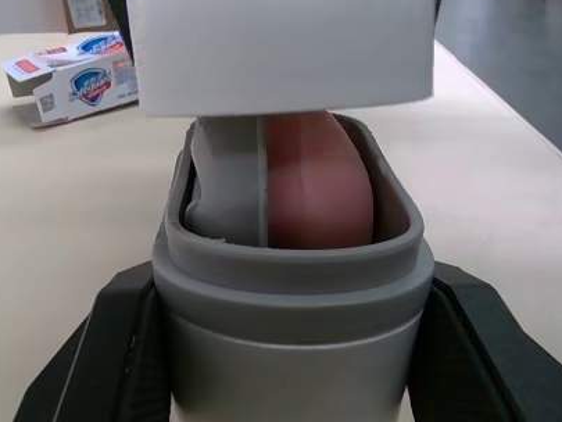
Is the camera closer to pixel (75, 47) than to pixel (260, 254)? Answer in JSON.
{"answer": false}
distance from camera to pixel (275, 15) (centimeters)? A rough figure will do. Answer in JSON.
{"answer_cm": 7}
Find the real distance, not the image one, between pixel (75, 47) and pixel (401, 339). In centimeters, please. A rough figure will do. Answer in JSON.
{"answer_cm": 37}
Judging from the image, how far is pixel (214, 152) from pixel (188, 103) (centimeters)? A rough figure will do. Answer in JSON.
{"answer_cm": 1}
